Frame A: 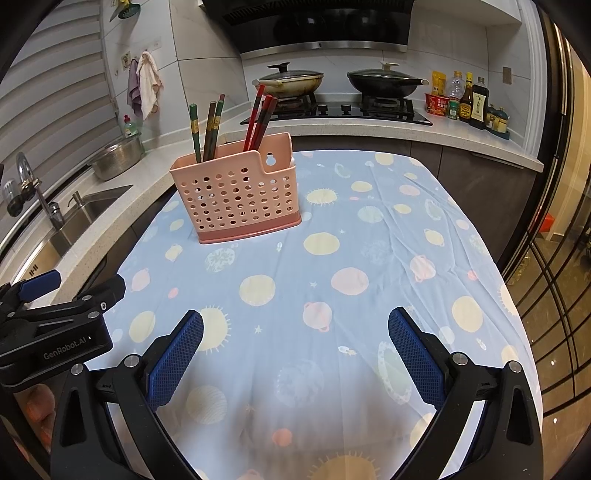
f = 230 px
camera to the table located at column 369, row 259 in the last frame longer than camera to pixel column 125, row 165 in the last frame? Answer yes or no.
No.
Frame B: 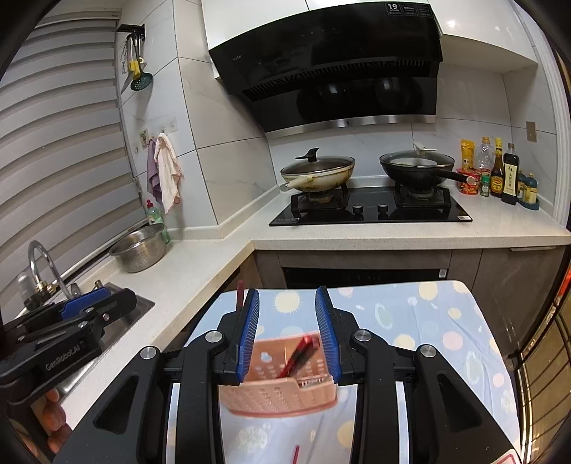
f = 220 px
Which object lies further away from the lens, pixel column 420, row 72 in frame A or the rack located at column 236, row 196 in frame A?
Pixel column 420, row 72 in frame A is the farther one.
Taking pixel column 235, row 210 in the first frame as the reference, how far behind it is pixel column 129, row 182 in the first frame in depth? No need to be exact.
21cm more distance.
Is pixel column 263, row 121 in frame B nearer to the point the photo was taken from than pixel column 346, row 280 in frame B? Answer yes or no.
No.
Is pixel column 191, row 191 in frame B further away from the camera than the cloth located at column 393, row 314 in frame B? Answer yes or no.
Yes.
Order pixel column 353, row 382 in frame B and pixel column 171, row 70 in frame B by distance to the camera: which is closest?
Pixel column 353, row 382 in frame B is nearer the lens.
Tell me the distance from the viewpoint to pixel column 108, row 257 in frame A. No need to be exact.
It's roughly 37cm from the lens.
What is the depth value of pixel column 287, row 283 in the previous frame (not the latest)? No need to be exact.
30cm or so.
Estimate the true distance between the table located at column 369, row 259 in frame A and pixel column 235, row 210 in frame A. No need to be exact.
That's roughly 21cm.
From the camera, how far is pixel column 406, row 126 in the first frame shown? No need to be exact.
Estimated at 62cm.
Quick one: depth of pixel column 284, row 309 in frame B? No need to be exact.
I'd estimate 50cm.
